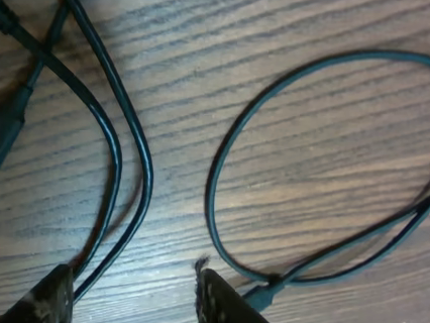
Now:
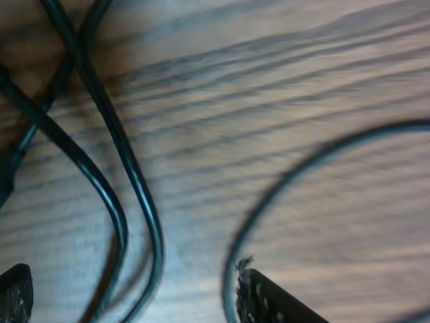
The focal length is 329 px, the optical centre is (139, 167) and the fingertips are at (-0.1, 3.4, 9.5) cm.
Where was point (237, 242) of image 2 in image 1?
[214, 166]
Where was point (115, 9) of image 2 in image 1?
out of view
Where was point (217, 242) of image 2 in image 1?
[197, 167]
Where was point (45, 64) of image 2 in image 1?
[45, 13]
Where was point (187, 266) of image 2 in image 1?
[173, 190]
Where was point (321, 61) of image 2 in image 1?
[272, 1]
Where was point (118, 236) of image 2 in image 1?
[114, 164]
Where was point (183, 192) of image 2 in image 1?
[165, 122]
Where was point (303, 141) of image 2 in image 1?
[262, 73]
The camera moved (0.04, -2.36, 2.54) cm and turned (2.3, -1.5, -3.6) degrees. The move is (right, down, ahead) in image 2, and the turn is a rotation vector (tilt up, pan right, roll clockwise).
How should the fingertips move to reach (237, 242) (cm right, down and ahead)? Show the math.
Match in image 1: (214, 166)
Lens distortion: small
Corrected for the turn = (214, 166) rotated by (-2.3, 1.5, 3.6) degrees = (223, 184)
Parallax in y = 184 - 242 = -58 px
Pixels from centre = 184 - 167 = 17 px
Depth = (focal length * move down - pixels from centre * move ahead) / parallax = (329 * (-2.36) - 17 * 2.54) / (-58) = (-776.44 - 43.18) / (-58) = -819.62 / (-58) = 14.1 cm
Right of the camera = (x - centre x) * depth / focal length = (237 - 139) * 14.1 / 329 = 4.2 cm
Down from the camera = (y - centre y) * depth / focal length = (242 - 167) * 14.1 / 329 = 3.2 cm
Offset = (right, down, depth) - fingertips = (4.2, 3.2, 14.1) - (-0.1, 3.4, 9.5) = (4.3, -0.2, 4.6) cm
Between the fingers? no
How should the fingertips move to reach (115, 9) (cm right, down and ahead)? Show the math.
Match in image 1: out of view, so can't triangulate
Depth: about 10.0 cm
Right of the camera = (x - centre x) * depth / focal length = (115 - 139) * 10.0 / 329 = -0.7 cm
Down from the camera = (y - centre y) * depth / focal length = (9 - 167) * 10.0 / 329 = -4.8 cm
Offset = (right, down, depth) - fingertips = (-0.7, -4.8, 10.0) - (-0.1, 3.4, 9.5) = (-0.6, -8.2, 0.5) cm
Between the fingers? no
